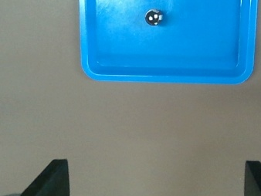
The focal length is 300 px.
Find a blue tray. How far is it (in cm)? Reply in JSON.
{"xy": [90, 15], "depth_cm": 57.8}
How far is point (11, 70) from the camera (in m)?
0.618
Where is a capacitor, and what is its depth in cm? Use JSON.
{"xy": [154, 18], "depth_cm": 54.2}
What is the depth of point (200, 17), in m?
0.589
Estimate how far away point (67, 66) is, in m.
0.613
